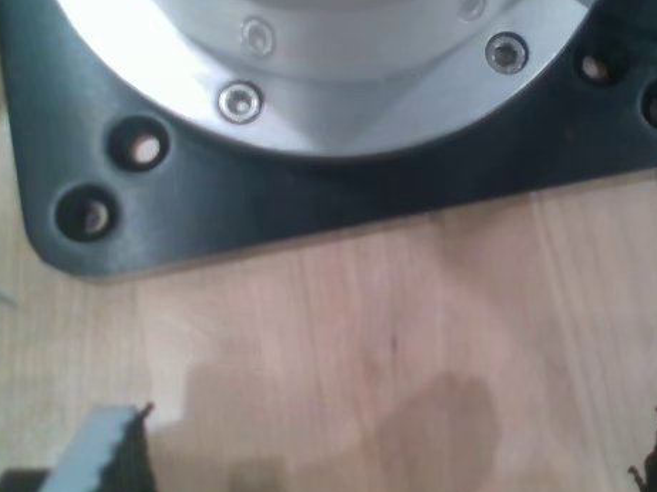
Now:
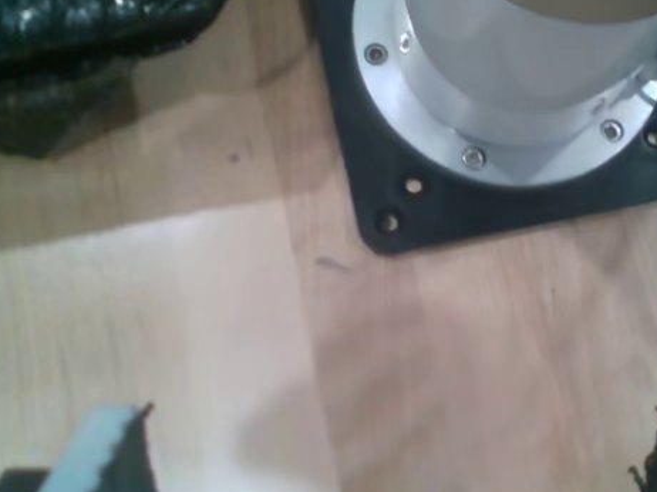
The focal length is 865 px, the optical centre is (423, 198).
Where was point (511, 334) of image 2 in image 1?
[313, 420]
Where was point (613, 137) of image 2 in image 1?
[511, 64]
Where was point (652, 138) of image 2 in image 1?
[590, 67]
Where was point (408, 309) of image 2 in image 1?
[125, 374]
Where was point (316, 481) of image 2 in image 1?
out of view
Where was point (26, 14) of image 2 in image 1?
out of view
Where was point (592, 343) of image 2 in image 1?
[460, 435]
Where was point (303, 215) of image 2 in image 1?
out of view
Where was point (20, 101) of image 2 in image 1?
out of view
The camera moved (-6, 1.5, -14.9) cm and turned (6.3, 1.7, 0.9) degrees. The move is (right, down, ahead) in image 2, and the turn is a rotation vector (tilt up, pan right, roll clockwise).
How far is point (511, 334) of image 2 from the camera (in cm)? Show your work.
Same point in image 1: (313, 420)
Lens distortion: small
With the camera's turn undone = (313, 420) rotated by (-6.3, -1.7, -0.9) degrees = (287, 528)
Disparity in x = 287 − 511 = -224 px
Pixels from centre = 287 − 423 = -136 px
Depth = (focal length × move right − pixels from centre × move ahead) ÷ disparity = (865 × (-6) − (-136) × (-14.9)) ÷ (-224) = (-5190 − 2026.4) ÷ (-224) = -7216.4 ÷ (-224) = 32.2 cm
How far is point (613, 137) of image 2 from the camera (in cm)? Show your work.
Same point in image 1: (511, 64)
Lens distortion: small
With the camera's turn undone = (511, 64) rotated by (-6.3, -1.7, -0.9) degrees = (483, 159)
Disparity in x = 483 − 613 = -130 px
Pixels from centre = 483 − 423 = 60 px
Depth = (focal length × move right − pixels from centre × move ahead) ÷ disparity = (865 × (-6) − 60 × (-14.9)) ÷ (-130) = (-5190 − (-894)) ÷ (-130) = -4296 ÷ (-130) = 33.0 cm
